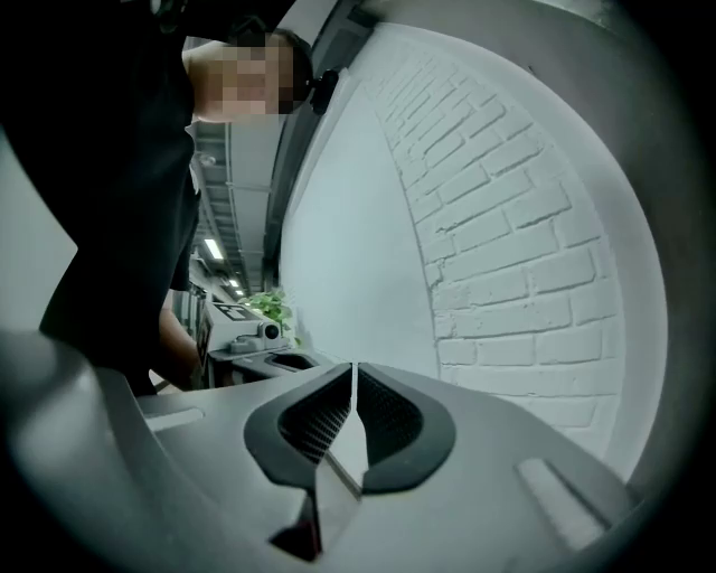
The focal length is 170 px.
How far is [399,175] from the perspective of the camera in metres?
0.488

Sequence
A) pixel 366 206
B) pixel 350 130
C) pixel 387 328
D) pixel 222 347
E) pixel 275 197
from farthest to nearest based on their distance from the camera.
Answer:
pixel 275 197
pixel 350 130
pixel 366 206
pixel 387 328
pixel 222 347

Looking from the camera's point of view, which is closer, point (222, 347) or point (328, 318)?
point (222, 347)

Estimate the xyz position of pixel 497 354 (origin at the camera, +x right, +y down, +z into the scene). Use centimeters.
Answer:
(27.4, 13.8, 26.6)

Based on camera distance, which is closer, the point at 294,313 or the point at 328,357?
the point at 328,357

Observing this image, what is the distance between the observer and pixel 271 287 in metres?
3.615

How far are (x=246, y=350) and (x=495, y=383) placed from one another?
435 mm

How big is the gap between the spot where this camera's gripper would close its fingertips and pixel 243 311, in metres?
0.166

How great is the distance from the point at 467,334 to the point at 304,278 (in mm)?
1284

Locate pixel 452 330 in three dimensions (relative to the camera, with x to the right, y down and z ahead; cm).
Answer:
(21.5, 10.6, 35.3)

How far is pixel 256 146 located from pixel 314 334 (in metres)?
1.888

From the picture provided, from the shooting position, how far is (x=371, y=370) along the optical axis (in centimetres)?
9.1

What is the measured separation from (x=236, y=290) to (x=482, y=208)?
630.7 cm

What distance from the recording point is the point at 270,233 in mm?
2912

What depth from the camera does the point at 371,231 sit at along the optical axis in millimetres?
617

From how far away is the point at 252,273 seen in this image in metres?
4.089

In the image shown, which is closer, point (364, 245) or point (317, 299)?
point (364, 245)

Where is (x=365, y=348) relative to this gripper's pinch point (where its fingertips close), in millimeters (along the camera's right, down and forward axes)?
(32, 201, 537)

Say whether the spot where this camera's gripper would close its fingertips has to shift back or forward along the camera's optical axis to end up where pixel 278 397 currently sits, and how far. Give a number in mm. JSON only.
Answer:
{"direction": "back", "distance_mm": 49}

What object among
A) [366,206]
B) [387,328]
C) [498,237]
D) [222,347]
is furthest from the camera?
[366,206]

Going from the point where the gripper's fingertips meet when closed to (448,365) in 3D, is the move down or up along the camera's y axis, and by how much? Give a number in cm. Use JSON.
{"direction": "down", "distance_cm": 14.2}

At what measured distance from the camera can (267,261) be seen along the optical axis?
12.374ft

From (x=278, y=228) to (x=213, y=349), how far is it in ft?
10.625

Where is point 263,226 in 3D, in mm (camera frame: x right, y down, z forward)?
(-1574, -956, 2492)

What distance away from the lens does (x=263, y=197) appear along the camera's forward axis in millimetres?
1935

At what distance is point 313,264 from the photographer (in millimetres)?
1193

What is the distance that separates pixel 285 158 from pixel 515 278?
2.317m
